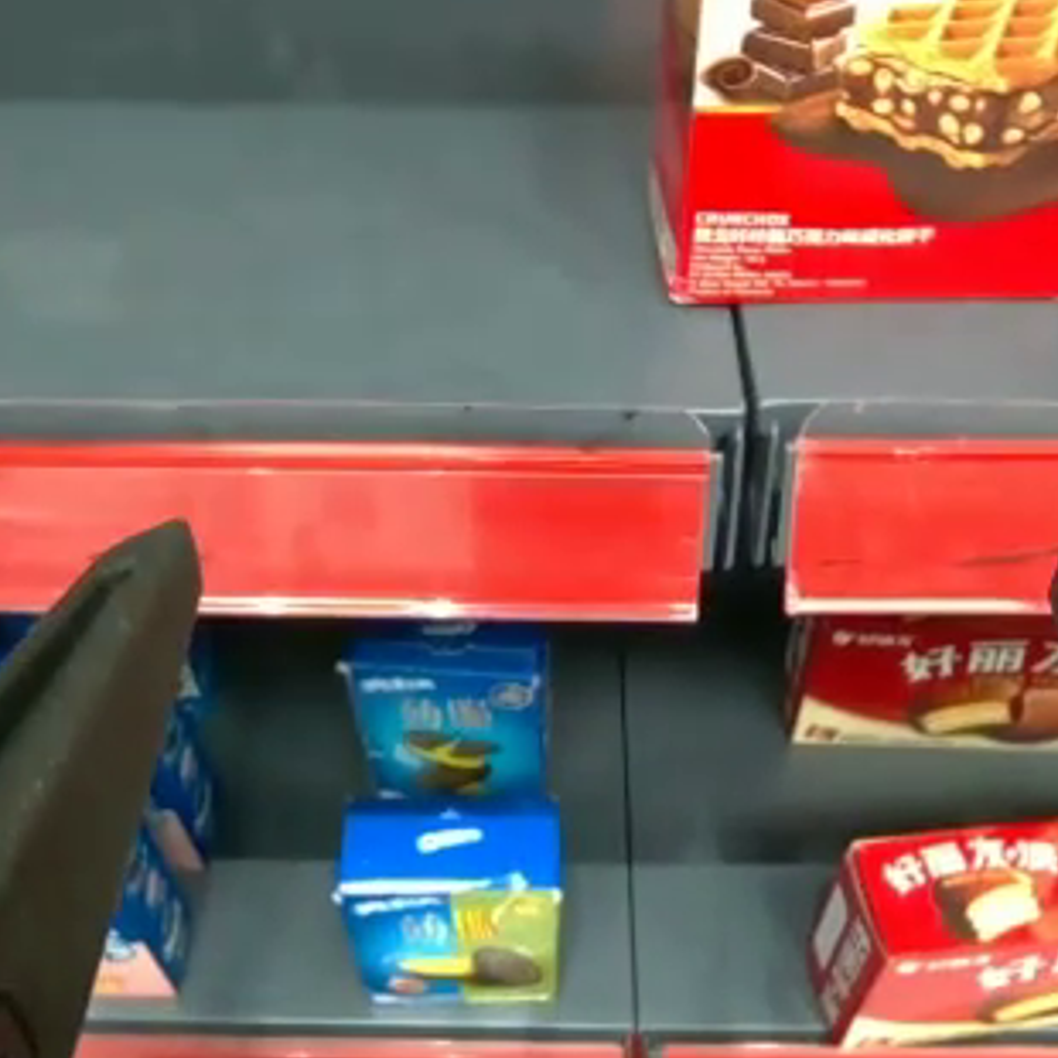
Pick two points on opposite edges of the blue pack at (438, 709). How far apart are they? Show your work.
Actual size ≈ 9.3 cm
Opposite edges: (356, 709), (544, 709)
Size in pixels = 544 - 356 = 188 px
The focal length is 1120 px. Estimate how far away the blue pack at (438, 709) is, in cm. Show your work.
Depth = focal length * actual size / size in pixels = 1120 * 9.3 / 188 = 55.4 cm
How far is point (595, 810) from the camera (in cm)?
62.4
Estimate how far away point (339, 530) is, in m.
0.241
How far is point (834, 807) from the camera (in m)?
0.623
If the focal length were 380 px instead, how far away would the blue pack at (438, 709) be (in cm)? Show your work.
Depth = focal length * actual size / size in pixels = 380 * 9.3 / 188 = 18.8 cm
